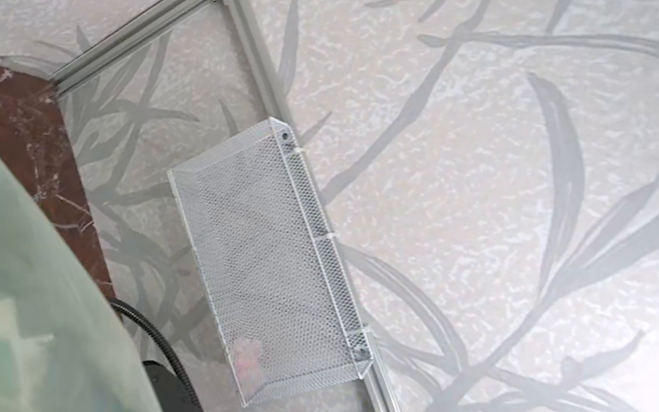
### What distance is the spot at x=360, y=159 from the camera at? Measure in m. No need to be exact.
It's 0.79 m away.

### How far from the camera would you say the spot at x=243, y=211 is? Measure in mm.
The camera is 791 mm from the spot at x=243, y=211.

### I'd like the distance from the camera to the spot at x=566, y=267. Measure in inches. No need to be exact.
Roughly 29 in from the viewpoint.

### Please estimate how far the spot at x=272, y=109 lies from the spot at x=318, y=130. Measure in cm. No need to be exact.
My estimate is 8 cm.

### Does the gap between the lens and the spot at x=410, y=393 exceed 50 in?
No

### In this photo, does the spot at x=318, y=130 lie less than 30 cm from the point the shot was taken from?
No

